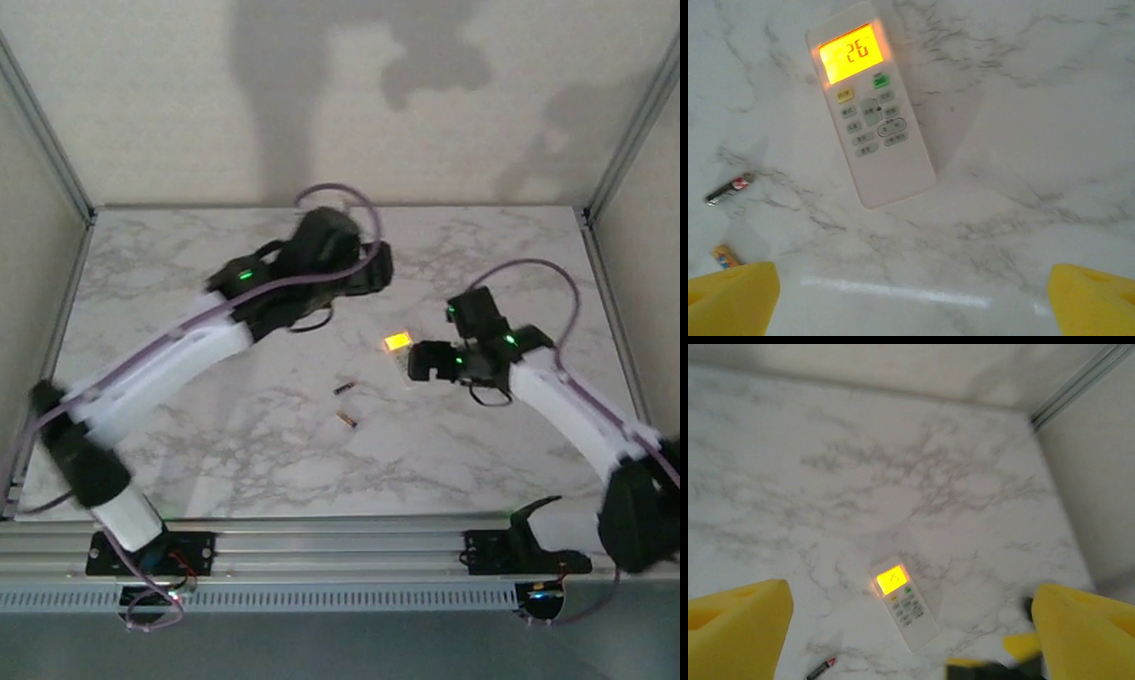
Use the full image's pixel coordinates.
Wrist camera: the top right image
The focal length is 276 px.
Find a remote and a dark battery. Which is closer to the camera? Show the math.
Remote: pixel (871, 105), depth ≈ 17.9 cm
Dark battery: pixel (728, 189), depth ≈ 21.0 cm
Compare the depths: 17.9 < 21.0
Closer to the camera: remote
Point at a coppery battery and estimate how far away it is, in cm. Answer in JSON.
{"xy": [724, 257], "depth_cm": 21.6}
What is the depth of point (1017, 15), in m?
0.173
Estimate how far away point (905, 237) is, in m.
0.194
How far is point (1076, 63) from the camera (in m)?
0.168
